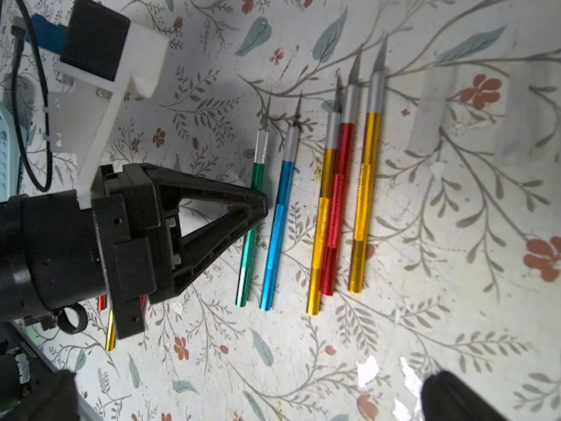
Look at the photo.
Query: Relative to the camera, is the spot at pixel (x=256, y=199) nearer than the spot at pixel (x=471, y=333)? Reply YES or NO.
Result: NO
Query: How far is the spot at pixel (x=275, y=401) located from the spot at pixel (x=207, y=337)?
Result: About 6.8cm
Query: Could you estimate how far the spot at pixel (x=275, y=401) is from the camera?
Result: About 23.9cm
